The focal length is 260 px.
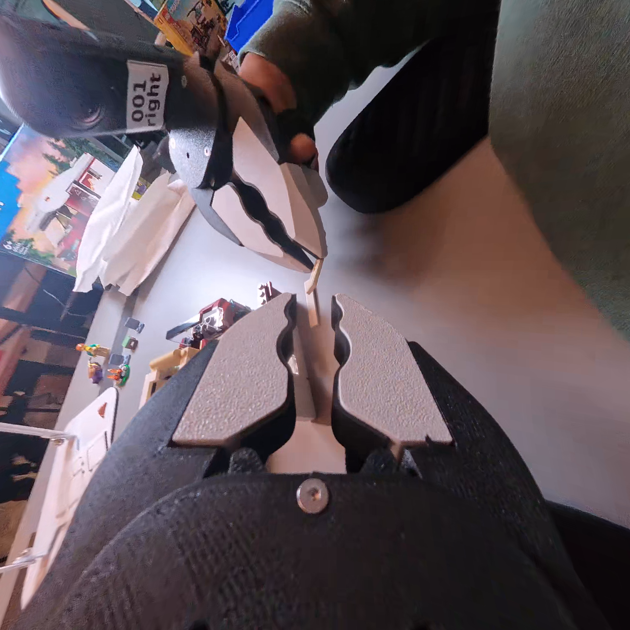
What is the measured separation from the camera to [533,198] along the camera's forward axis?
0.162 m

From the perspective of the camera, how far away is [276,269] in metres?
0.284

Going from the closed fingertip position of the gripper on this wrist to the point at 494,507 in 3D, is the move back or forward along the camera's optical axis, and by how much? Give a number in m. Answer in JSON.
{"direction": "back", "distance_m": 0.092}

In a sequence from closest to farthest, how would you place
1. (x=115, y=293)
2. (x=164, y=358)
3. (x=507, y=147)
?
(x=507, y=147) < (x=164, y=358) < (x=115, y=293)

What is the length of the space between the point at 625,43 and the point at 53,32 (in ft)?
0.757

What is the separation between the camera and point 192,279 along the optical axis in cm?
38.7

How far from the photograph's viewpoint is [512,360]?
143mm

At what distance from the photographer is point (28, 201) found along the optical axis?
48.1 centimetres

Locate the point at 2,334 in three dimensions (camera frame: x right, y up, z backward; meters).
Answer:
(-1.560, -0.099, -1.321)

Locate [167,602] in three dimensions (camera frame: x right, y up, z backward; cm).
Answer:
(-2.1, -4.1, -3.8)

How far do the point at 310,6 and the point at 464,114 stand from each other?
0.430 feet

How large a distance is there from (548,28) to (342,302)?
156 mm

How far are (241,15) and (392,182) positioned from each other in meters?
0.743

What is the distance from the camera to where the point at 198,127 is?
171 millimetres

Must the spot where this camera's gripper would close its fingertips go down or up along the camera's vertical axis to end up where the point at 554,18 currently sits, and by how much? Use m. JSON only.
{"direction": "up", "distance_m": 0.122}

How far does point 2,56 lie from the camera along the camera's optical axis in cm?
10.9

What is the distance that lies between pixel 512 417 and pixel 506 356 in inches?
1.25

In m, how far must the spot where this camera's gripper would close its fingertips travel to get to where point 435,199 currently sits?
0.139

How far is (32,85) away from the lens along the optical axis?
0.116 m

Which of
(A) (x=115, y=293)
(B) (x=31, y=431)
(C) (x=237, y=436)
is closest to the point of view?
(C) (x=237, y=436)

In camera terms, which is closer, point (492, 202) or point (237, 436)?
point (237, 436)

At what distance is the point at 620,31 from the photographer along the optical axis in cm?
9.8

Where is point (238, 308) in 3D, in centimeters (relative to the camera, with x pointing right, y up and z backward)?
(-7.7, 0.6, -26.4)

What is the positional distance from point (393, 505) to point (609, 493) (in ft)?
0.422

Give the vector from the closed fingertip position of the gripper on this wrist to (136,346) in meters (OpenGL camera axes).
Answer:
(-0.277, -0.057, -0.266)

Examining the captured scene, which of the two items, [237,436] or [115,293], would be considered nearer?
[237,436]

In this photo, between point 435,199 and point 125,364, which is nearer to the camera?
point 435,199
